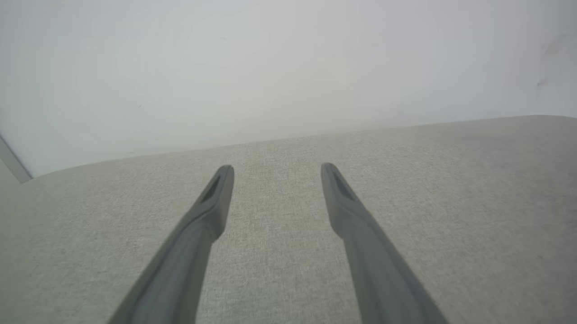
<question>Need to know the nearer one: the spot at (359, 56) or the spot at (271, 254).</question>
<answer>the spot at (271, 254)</answer>
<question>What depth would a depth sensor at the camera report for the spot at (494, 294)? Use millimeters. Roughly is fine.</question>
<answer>It's 143 mm away.</answer>
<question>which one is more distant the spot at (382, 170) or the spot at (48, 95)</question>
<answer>That would be the spot at (48, 95).</answer>
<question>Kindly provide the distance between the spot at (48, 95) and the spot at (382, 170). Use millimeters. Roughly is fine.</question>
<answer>Straight line: 677 mm.</answer>
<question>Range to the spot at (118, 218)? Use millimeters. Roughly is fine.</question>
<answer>It's about 230 mm away.</answer>
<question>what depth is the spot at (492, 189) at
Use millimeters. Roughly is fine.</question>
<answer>It's 231 mm away.</answer>
